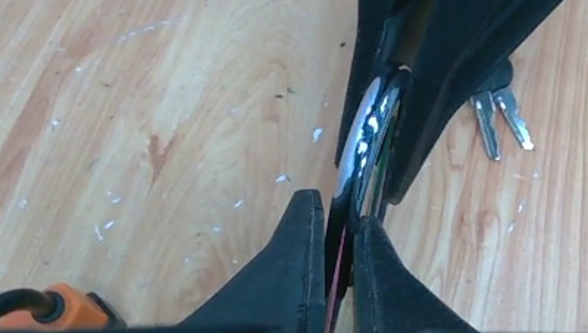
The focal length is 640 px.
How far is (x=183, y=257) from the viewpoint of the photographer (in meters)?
0.267

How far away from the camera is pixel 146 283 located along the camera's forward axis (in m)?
0.264

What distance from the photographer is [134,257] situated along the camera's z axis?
26.9 centimetres

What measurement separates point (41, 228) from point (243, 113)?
0.098 m

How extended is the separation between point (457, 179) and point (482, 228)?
0.078 ft

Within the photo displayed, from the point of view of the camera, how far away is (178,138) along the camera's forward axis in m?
0.290

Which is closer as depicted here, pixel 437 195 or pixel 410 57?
pixel 410 57

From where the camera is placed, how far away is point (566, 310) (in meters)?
0.243

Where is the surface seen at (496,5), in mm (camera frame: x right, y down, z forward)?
(40, -32, 122)

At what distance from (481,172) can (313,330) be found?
0.197m

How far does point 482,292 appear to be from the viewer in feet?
0.819

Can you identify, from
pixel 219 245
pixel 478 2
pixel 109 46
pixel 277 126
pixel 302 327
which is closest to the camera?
pixel 302 327

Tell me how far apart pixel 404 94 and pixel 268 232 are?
0.140 meters

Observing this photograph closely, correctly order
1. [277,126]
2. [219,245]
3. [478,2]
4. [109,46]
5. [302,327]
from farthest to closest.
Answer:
1. [109,46]
2. [277,126]
3. [219,245]
4. [478,2]
5. [302,327]

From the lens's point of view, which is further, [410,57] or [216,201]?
[216,201]

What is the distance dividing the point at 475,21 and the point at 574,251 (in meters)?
0.163

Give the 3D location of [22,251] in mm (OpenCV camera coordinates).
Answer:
(-112, 35, 274)

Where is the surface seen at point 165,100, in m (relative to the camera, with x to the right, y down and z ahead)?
(-0.059, -0.031, 0.299)

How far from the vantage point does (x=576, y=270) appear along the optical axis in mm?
249

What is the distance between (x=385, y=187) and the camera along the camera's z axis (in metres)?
0.152

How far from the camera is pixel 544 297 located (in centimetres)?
24.6

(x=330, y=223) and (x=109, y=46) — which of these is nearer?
(x=330, y=223)

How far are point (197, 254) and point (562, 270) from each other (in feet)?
0.489
